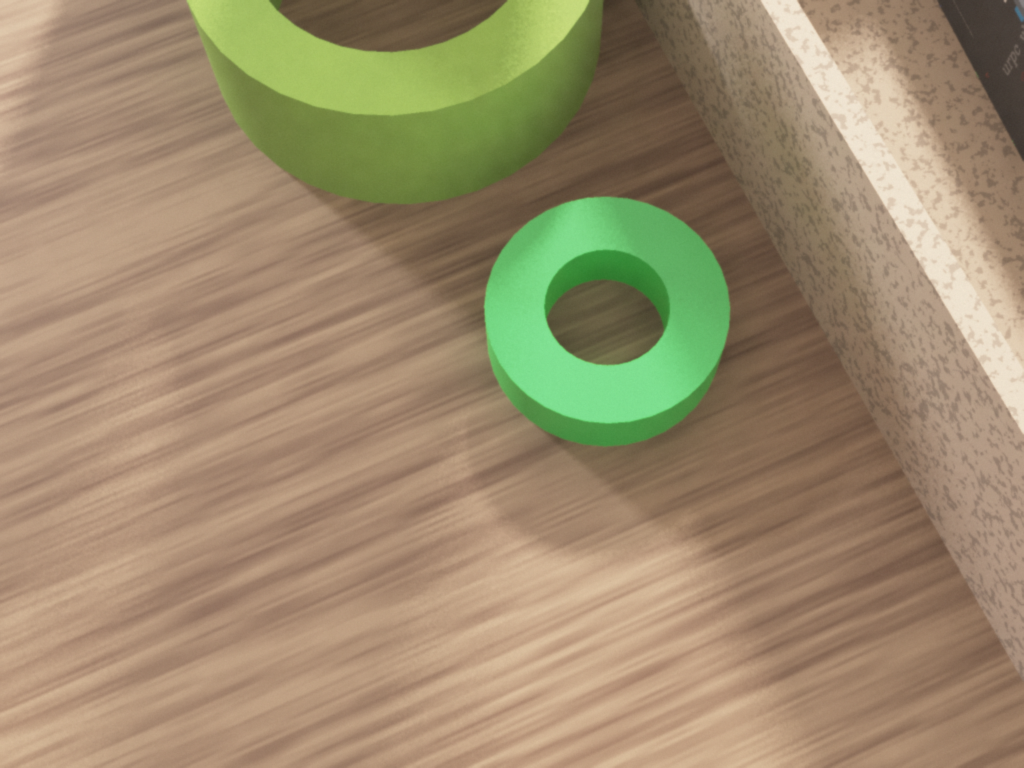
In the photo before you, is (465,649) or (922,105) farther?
(922,105)

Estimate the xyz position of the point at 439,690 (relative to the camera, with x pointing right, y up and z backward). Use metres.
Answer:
(-0.018, -0.075, -0.372)

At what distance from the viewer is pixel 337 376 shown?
0.401 m

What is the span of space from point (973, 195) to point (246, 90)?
19.6cm

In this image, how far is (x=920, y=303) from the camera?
1.102ft

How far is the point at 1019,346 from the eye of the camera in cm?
39.7

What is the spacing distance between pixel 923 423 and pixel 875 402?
0.085 ft

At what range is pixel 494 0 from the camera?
44.0cm

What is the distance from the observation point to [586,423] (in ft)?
1.237

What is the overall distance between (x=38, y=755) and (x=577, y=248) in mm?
183

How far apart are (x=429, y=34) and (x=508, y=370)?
11.4 centimetres

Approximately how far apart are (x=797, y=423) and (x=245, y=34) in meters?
0.172

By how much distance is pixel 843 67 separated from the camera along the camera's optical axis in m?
0.427

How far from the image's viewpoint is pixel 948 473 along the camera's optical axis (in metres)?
0.361

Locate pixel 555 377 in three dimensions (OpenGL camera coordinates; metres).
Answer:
(0.011, 0.002, -0.379)

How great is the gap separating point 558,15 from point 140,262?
0.131 m

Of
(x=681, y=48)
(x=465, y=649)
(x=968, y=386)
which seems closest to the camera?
(x=968, y=386)

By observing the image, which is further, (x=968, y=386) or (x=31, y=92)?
(x=31, y=92)

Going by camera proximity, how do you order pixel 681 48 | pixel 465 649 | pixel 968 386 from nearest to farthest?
pixel 968 386 < pixel 465 649 < pixel 681 48

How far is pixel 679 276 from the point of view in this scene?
0.388 metres

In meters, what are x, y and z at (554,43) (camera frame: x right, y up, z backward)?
(0.011, 0.085, -0.379)

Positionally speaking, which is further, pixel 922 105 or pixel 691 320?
pixel 922 105

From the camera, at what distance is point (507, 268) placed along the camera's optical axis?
1.279 ft
